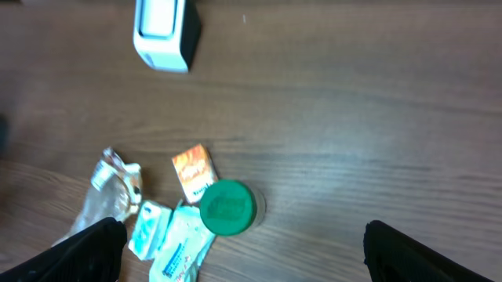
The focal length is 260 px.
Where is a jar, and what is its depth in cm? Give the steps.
Position in the image: (232, 203)
Edge pixels: (232, 180), (232, 235)
Size in the image = 235 - 180 = 55 px
Real size ≈ 6.2 cm
Distance = focal length × real size / size in the image = 260 × 6.2 / 55 = 29.3 cm
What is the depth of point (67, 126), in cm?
49.8
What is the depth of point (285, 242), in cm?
34.9
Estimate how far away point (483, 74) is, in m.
0.337
